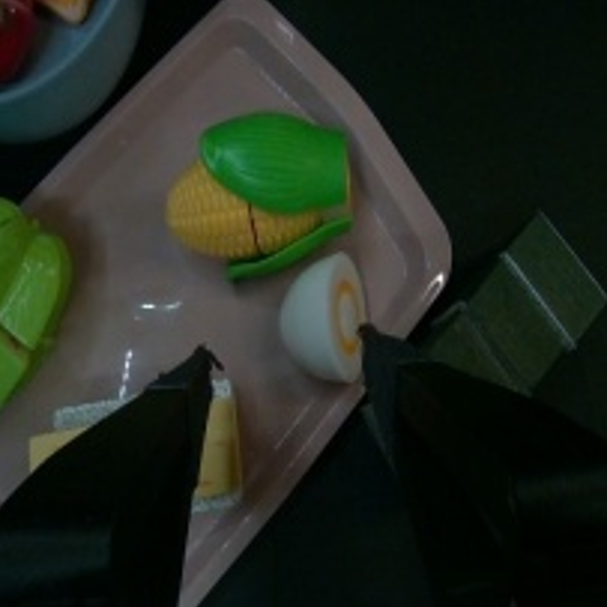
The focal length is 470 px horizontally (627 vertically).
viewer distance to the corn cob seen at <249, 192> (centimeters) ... 19
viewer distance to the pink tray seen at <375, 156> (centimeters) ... 22
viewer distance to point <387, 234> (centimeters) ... 22
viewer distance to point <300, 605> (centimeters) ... 20
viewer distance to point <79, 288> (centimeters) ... 21
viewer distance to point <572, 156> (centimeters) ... 24
